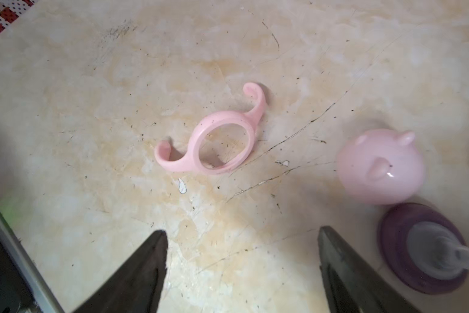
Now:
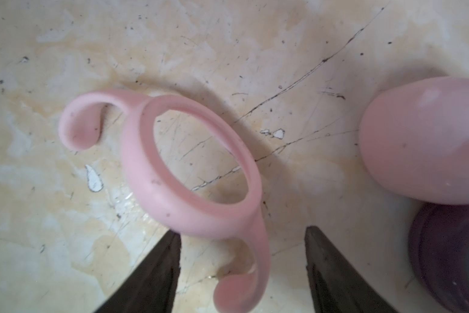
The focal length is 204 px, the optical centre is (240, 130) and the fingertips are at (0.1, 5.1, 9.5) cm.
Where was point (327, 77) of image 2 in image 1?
[314, 131]
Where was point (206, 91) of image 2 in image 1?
[244, 139]
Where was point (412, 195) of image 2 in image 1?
[368, 200]
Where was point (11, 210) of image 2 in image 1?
[139, 202]
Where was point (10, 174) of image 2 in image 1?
[141, 182]
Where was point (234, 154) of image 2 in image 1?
[259, 174]
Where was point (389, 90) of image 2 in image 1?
[354, 138]
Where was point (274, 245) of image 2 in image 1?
[283, 233]
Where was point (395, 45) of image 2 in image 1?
[356, 111]
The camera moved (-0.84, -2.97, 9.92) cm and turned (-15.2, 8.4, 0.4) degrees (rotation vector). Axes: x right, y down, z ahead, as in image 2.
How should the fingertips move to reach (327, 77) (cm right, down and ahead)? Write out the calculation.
Same point in image 1: (314, 131)
Lens distortion: small
With the camera's turn undone = (314, 131) rotated by (15.2, -8.4, -0.4) degrees = (283, 76)
Shift in x = 283 − 327 = -44 px
Pixels from centre = 283 − 240 = 43 px
Depth = (focal length × move right − pixels from centre × move ahead) ÷ shift = (204 × (-0.84) − 43 × 9.92) ÷ (-44) = (-171.36 − 426.56) ÷ (-44) = -597.92 ÷ (-44) = 13.6 cm
Right of the camera ≈ 5.8 cm
Down from the camera ≈ -3.3 cm
From the fingertips = (right, down, depth) − fingertips = (5.8, -3.3, 13.6) − (0.1, 5.1, 9.5) = (5.7, -8.4, 4.1) cm
Between the fingers? no
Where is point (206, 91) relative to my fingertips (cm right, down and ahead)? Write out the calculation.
Same point in image 1: (244, 139)
Lens distortion: small
With the camera's turn undone = (244, 139) rotated by (15.2, -8.4, -0.4) degrees = (213, 84)
Shift in x = 213 − 206 = 7 px, too small to triangulate
Estimated depth ≈ 13.2 cm
Right of the camera ≈ -2.2 cm
Down from the camera ≈ -2.3 cm
From the fingertips = (right, down, depth) − fingertips = (-2.2, -2.3, 13.2) − (0.1, 5.1, 9.5) = (-2.3, -7.4, 3.7) cm
Between the fingers? no
